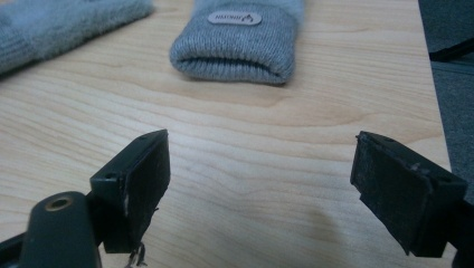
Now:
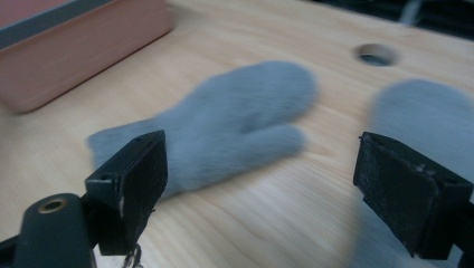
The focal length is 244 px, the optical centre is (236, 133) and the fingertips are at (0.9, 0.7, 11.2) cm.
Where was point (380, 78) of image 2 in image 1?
out of view
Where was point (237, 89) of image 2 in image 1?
out of view
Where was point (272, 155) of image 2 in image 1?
[120, 16]
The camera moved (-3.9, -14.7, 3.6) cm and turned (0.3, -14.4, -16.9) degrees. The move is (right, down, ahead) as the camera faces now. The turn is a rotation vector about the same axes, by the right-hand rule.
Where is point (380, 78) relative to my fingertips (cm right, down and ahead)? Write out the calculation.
Match in image 1: out of view, so can't triangulate
Depth ≈ 27.1 cm
Right of the camera ≈ 16.2 cm
Down from the camera ≈ -6.2 cm
Offset = (right, down, depth) − fingertips = (16.2, -6.2, 27.1) − (0.9, 0.7, 11.2) = (15.3, -6.9, 15.9) cm
Between the fingers? no
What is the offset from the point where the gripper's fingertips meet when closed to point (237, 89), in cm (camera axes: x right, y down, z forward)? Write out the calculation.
Match in image 1: out of view, so can't triangulate
Depth ≈ 23.5 cm
Right of the camera = (x − centre x) × depth / focal length = (237 − 236) × 23.5 / 244 = 0.1 cm
Down from the camera = (y − centre y) × depth / focal length = (89 − 133) × 23.5 / 244 = -4.2 cm
Offset = (right, down, depth) − fingertips = (0.1, -4.2, 23.5) − (0.9, 0.7, 11.2) = (-0.8, -4.9, 12.3) cm
Between the fingers? no
